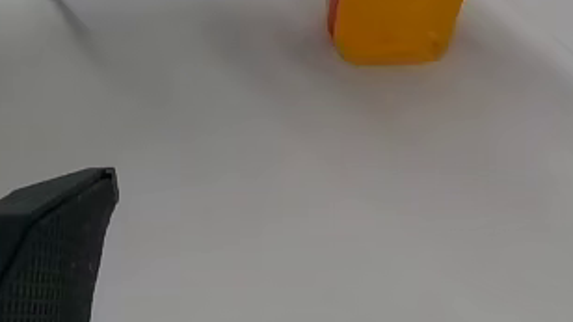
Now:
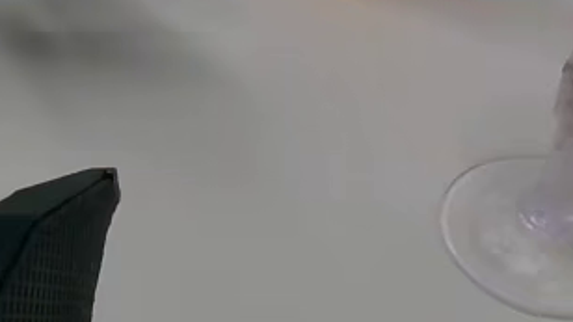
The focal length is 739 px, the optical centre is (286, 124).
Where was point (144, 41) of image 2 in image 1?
[163, 129]
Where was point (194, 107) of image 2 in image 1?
[211, 229]
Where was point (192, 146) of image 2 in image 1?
[205, 286]
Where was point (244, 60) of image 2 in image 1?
[271, 170]
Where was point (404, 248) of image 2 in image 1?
out of view
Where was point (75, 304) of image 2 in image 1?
on the gripper
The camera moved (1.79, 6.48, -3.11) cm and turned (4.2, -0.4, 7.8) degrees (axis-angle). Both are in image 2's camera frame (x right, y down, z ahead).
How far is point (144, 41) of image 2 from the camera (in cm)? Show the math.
Same point in image 1: (163, 129)
Lens distortion: small
Corrected for the turn = (163, 129) rotated by (-4.2, 0.4, -7.8) degrees = (173, 199)
Disparity in y = 199 - 41 = 158 px
Pixels from centre = 199 - 124 = 75 px
Depth = (focal length * move down - pixels from centre * move ahead) / disparity = (739 * 6.48 - 75 * (-3.11)) / 158 = (4788.72 - (-233.25)) / 158 = 5021.97 / 158 = 31.8 cm
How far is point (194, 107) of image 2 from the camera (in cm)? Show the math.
Same point in image 1: (211, 229)
Lens distortion: small
Corrected for the turn = (211, 229) rotated by (-4.2, 0.4, -7.8) degrees = (234, 294)
Disparity in y = 294 - 107 = 187 px
Pixels from centre = 294 - 124 = 170 px
Depth = (focal length * move down - pixels from centre * move ahead) / disparity = (739 * 6.48 - 170 * (-3.11)) / 187 = (4788.72 - (-528.7)) / 187 = 5317.42 / 187 = 28.4 cm
